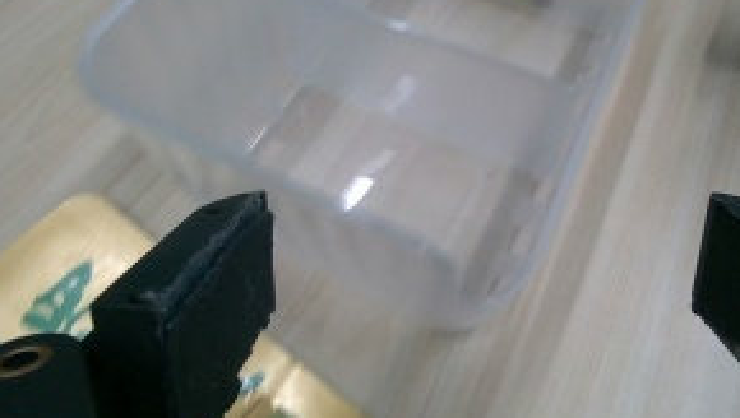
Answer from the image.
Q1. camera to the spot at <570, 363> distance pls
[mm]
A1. 201 mm, roughly.

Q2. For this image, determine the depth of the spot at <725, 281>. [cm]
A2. Depth: 8.4 cm.

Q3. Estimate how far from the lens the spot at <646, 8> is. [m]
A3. 0.294 m, roughly.

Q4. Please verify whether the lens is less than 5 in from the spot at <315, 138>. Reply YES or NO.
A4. NO

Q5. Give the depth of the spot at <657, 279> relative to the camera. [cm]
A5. Estimated at 21.5 cm.

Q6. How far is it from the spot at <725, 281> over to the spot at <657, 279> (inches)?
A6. Roughly 5.7 in in a straight line.

